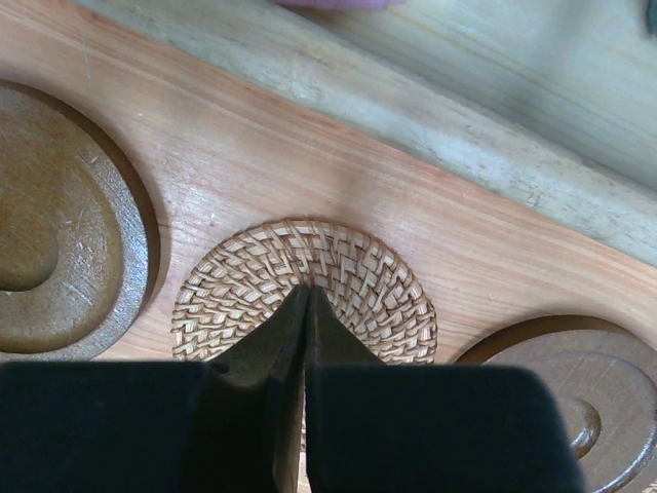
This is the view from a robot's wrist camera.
1. Estimate depth: the surface at (x=416, y=112).
1: 0.09 m
2: 0.17 m
3: 0.05 m
4: 0.33 m
1
2. depth from camera for the surface at (x=621, y=231)
1: 0.02 m
2: 0.10 m
3: 0.05 m
4: 0.19 m
2
3. Depth to the surface at (x=140, y=193), please.
1: 0.10 m
2: 0.14 m
2
4. Quick sanity check: the surface at (x=177, y=289) more than 0.3 m out from the camera?
1: Yes
2: No
2
5. The surface at (x=488, y=230) — depth?
1: 0.04 m
2: 0.08 m
3: 0.15 m
3
6. Compute the depth of the surface at (x=24, y=340) in camera coordinates.
1: 0.24 m
2: 0.36 m
3: 0.56 m
4: 0.15 m
4
7. What distance is the surface at (x=433, y=118) from the camera at?
1: 0.14 m
2: 0.09 m
2
8. Judging from the image, how far is the surface at (x=140, y=193) from the surface at (x=177, y=289)?
1: 0.02 m
2: 0.04 m
3: 0.07 m
4: 0.11 m
2
